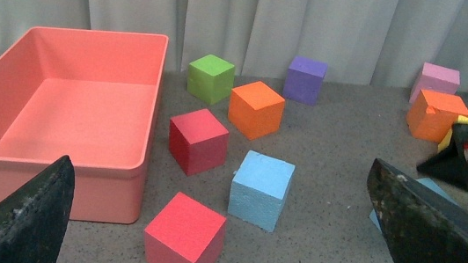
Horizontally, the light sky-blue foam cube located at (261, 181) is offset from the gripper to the right.
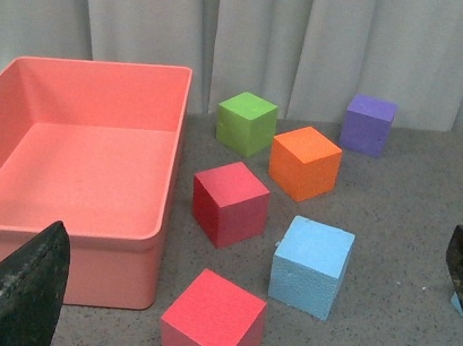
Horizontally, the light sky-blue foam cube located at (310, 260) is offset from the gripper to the right.
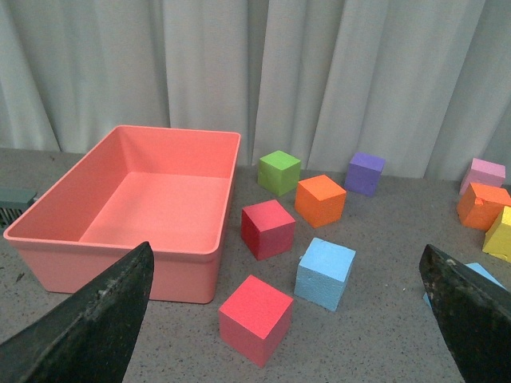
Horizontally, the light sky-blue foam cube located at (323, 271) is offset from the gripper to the right.
